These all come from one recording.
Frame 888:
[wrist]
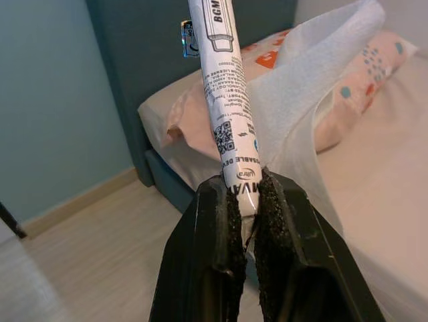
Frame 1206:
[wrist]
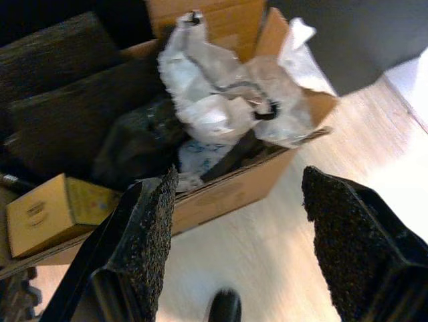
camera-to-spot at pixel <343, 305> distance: 8 centimetres.
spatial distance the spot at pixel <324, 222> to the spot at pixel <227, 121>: 23 centimetres.
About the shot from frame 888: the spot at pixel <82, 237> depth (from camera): 94 centimetres.
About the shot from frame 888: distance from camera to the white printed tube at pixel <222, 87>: 11 centimetres.
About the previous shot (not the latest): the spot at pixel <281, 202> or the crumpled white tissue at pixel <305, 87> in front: The spot at pixel <281, 202>.
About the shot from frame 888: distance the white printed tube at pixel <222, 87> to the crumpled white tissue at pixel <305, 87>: 4 centimetres.
